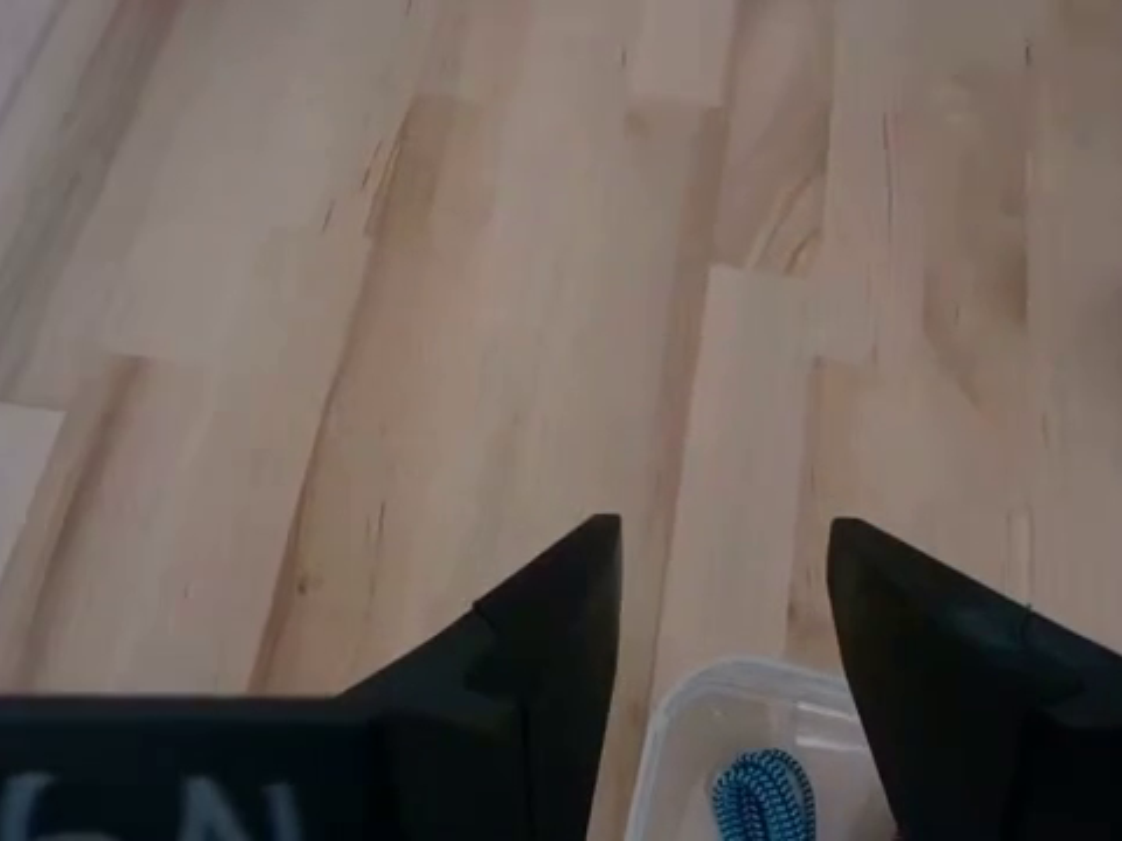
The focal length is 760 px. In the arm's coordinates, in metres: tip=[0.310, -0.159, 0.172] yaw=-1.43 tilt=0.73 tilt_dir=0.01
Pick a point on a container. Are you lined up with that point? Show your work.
Container: at (674, 725)
Where the gripper would land if lowered vertically: (639, 657)
Gap right in the image ~ 0.012 m
Gap up in the image ~ -0.023 m
Image right, in the arm's axes = (cos(yaw), sin(yaw)) = (cos(-1.43), sin(-1.43)) = (0.140, -0.990)
Image up, in the arm's axes = (-sin(yaw), cos(yaw)) = (0.990, 0.140)
Move = gap right * image right + gap up * image up = 0.012 * (0.140, -0.990) + (-0.023) * (0.990, 0.140) = (-0.021, -0.015) m
Target = tip + move = (0.310, -0.159) + (-0.021, -0.015) = (0.289, -0.174) m
Distance to move = sqrt((-0.021)**2 + (-0.015)**2) = 0.026 m
Lined up (within 0.02 m)? 0.026 >= 0.02, so no
